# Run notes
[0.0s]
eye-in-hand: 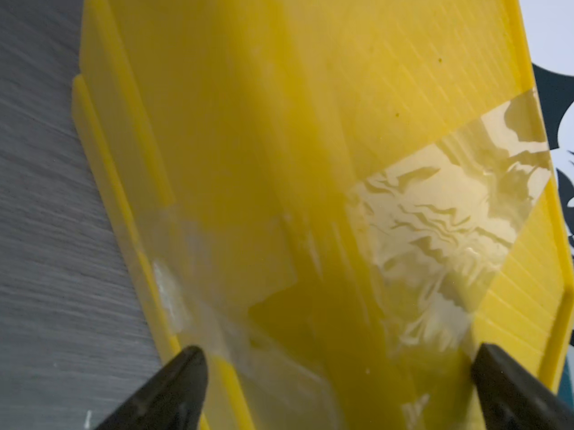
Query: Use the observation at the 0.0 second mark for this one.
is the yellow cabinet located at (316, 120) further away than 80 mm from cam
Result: No
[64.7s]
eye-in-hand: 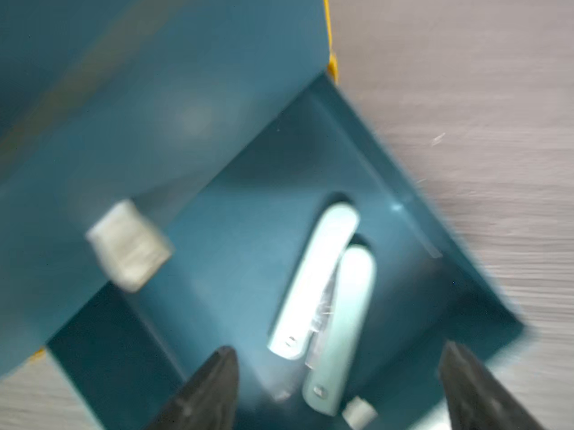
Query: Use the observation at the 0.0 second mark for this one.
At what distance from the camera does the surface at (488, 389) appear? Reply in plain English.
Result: 80 mm.
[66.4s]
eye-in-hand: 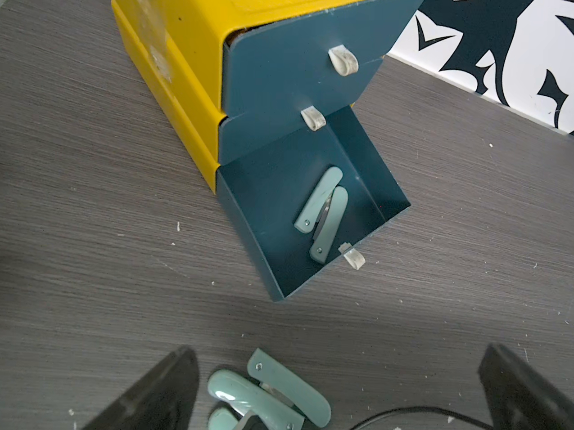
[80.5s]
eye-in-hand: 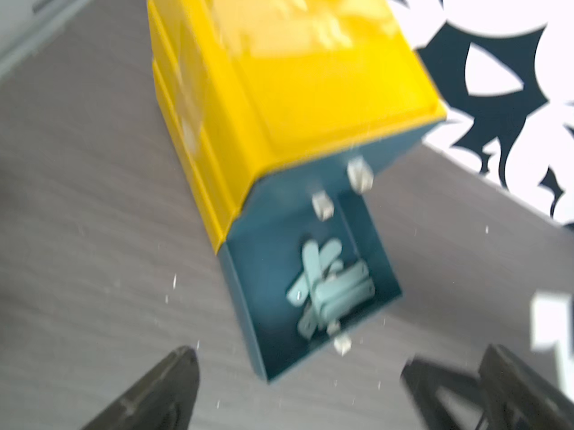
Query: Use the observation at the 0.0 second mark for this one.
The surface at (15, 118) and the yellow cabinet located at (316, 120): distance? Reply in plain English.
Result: About 235 mm.
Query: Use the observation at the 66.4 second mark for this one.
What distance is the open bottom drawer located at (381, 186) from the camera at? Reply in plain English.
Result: The depth is 380 mm.
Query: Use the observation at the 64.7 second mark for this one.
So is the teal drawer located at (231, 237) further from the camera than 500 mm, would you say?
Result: No
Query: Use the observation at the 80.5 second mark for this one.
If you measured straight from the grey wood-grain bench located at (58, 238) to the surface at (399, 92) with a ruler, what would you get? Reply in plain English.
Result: Approximately 351 mm.
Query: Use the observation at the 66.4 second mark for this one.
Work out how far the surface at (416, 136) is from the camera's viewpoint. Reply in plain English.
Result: Around 473 mm.
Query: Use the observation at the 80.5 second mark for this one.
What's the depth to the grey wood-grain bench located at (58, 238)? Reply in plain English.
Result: Maybe 339 mm.
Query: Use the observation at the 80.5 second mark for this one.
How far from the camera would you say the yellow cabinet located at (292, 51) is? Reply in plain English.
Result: Its depth is about 208 mm.
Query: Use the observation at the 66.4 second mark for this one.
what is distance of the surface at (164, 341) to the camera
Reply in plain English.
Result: 310 mm or so.
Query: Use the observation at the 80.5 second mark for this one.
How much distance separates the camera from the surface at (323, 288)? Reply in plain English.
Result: Its depth is about 383 mm.
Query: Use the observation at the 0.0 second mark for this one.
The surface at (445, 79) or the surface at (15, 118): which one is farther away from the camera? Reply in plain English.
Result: The surface at (15, 118), I'd say.
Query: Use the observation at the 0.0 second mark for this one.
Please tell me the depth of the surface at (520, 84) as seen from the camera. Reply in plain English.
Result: Somewhere near 155 mm.
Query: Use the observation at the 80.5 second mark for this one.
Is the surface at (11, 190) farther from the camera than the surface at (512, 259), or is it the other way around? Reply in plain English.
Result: The surface at (512, 259) is the more distant one.
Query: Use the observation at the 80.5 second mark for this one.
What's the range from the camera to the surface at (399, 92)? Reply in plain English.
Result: Its depth is about 235 mm.
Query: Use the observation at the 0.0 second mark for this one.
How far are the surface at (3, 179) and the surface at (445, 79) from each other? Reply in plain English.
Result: Just about 252 mm.
